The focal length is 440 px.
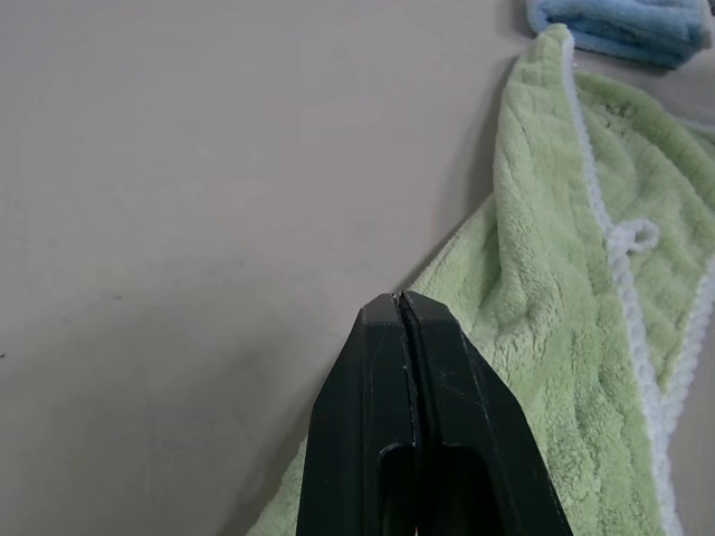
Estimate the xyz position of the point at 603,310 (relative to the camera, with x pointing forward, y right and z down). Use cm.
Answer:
(19.0, 10.7, 1.8)

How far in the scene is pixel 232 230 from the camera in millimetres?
198

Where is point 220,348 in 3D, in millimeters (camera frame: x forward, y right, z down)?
(163, -51, 29)

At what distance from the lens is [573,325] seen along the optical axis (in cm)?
18.3

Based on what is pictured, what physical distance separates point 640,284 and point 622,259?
0.014 meters

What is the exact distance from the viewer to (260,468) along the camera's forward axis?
0.141 metres

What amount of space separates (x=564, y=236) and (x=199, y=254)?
0.562ft

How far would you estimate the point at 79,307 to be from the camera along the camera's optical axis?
16.7 cm

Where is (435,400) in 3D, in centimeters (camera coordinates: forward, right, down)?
(6.3, 1.1, 1.9)

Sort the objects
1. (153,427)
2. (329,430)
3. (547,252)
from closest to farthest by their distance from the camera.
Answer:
(329,430), (153,427), (547,252)

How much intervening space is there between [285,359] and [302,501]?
11.1 centimetres

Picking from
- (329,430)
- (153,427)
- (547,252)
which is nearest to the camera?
(329,430)

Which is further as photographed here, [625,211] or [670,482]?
[625,211]

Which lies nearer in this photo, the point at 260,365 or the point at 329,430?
the point at 329,430

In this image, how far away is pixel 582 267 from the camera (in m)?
0.206

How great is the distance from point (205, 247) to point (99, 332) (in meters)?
0.053

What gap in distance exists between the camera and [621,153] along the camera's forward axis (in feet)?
0.884

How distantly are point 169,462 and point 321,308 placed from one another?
7.6cm

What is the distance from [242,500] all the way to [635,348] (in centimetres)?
16.2

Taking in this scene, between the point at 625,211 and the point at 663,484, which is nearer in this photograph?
the point at 663,484

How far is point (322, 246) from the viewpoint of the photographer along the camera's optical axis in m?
0.199

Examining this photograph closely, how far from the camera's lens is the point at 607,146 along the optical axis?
0.890ft

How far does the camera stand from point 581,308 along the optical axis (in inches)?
7.45
